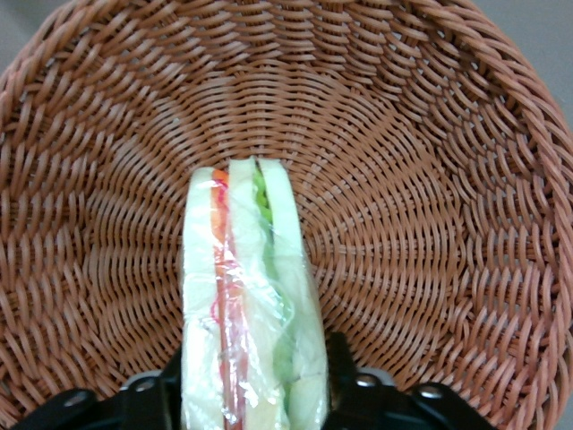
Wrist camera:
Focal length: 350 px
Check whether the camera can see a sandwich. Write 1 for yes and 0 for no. 1
